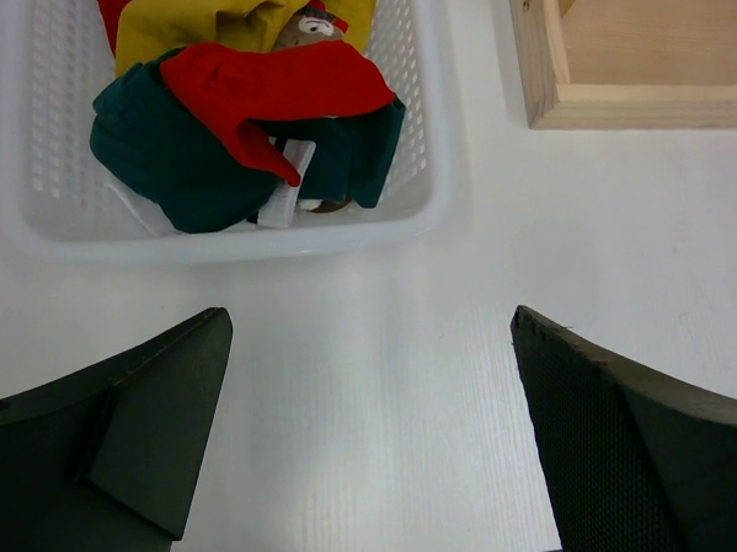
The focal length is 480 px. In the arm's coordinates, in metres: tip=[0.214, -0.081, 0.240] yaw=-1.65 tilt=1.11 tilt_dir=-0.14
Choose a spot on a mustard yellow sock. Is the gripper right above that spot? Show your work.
Mustard yellow sock: pixel (247, 4)
Where the gripper would land: (331, 352)
Gap right in the image ~ -0.063 m
Gap up in the image ~ 0.216 m
Image right, in the arm's axes = (cos(yaw), sin(yaw)) = (cos(-1.65), sin(-1.65)) = (-0.079, -0.997)
Image up, in the arm's axes = (-sin(yaw), cos(yaw)) = (0.997, -0.079)
Move = gap right * image right + gap up * image up = -0.063 * (-0.079, -0.997) + 0.216 * (0.997, -0.079) = (0.220, 0.046) m
Goal = tip + move = (0.214, -0.081) + (0.220, 0.046) = (0.434, -0.035) m
Distance to move = sqrt(0.220**2 + 0.046**2) = 0.225 m
Lined up (within 0.02 m)? 0.225 >= 0.02, so no
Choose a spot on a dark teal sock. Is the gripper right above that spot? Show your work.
Dark teal sock: pixel (174, 165)
Where the gripper would land: (331, 352)
Gap right in the image ~ -0.110 m
Gap up in the image ~ 0.117 m
Image right, in the arm's axes = (cos(yaw), sin(yaw)) = (cos(-1.65), sin(-1.65)) = (-0.079, -0.997)
Image up, in the arm's axes = (-sin(yaw), cos(yaw)) = (0.997, -0.079)
Move = gap right * image right + gap up * image up = -0.110 * (-0.079, -0.997) + 0.117 * (0.997, -0.079) = (0.125, 0.100) m
Goal = tip + move = (0.214, -0.081) + (0.125, 0.100) = (0.339, 0.019) m
Distance to move = sqrt(0.125**2 + 0.100**2) = 0.160 m
Lined up (within 0.02 m)? 0.160 >= 0.02, so no
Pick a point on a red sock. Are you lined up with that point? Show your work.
Red sock: pixel (272, 85)
Where the gripper would land: (331, 352)
Gap right in the image ~ -0.043 m
Gap up in the image ~ 0.147 m
Image right, in the arm's axes = (cos(yaw), sin(yaw)) = (cos(-1.65), sin(-1.65)) = (-0.079, -0.997)
Image up, in the arm's axes = (-sin(yaw), cos(yaw)) = (0.997, -0.079)
Move = gap right * image right + gap up * image up = -0.043 * (-0.079, -0.997) + 0.147 * (0.997, -0.079) = (0.150, 0.031) m
Goal = tip + move = (0.214, -0.081) + (0.150, 0.031) = (0.364, -0.050) m
Distance to move = sqrt(0.150**2 + 0.031**2) = 0.153 m
Lined up (within 0.02 m)? 0.153 >= 0.02, so no
